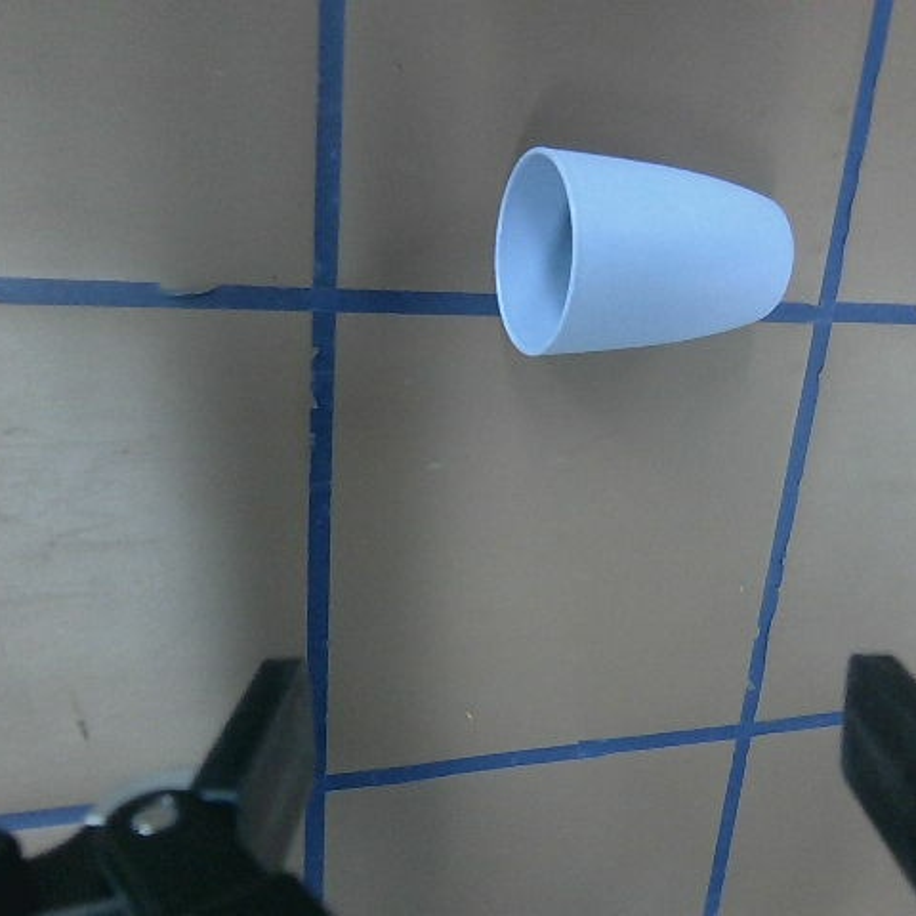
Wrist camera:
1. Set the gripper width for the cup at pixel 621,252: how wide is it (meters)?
0.069 meters.
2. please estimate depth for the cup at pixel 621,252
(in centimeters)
32.3 centimeters.
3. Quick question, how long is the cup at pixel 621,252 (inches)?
4.7 inches.
